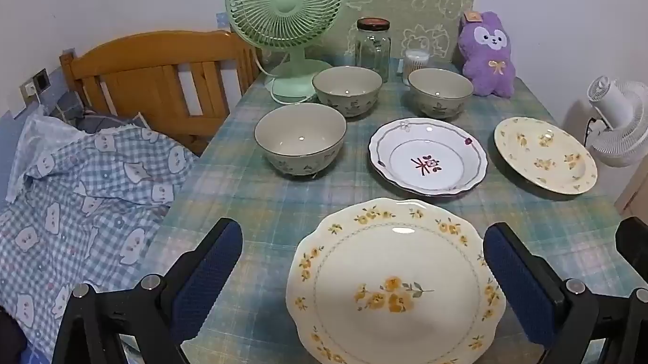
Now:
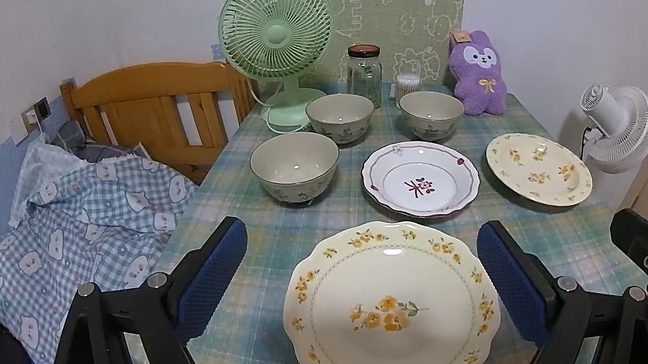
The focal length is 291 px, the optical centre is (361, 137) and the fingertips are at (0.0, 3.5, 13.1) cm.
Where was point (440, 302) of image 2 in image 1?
[446, 285]
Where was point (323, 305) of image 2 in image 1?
[327, 283]
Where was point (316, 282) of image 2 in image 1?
[320, 260]
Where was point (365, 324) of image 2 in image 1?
[369, 304]
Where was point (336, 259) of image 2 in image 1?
[341, 236]
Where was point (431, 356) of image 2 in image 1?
[435, 339]
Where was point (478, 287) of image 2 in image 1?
[484, 271]
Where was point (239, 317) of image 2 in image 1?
[240, 296]
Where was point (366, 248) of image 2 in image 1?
[371, 225]
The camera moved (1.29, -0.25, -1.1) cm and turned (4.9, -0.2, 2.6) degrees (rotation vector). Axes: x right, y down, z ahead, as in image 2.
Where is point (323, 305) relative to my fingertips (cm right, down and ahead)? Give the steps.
In image 1: (327, 283)
Lens distortion: too large to triangulate
Depth ≈ 26.4 cm
Right of the camera ≈ -3.9 cm
Down from the camera ≈ 17.4 cm
Offset = (right, down, depth) - fingertips = (-3.9, 17.4, 26.4) - (0.0, 3.5, 13.1) = (-3.9, 13.9, 13.3) cm
Between the fingers? no
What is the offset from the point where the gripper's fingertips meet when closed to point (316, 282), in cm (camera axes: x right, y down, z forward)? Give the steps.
In image 1: (320, 260)
Lens distortion: too large to triangulate
Depth ≈ 28.1 cm
Right of the camera ≈ -4.8 cm
Down from the camera ≈ 15.5 cm
Offset = (right, down, depth) - fingertips = (-4.8, 15.5, 28.1) - (0.0, 3.5, 13.1) = (-4.8, 12.0, 15.0) cm
Between the fingers? no
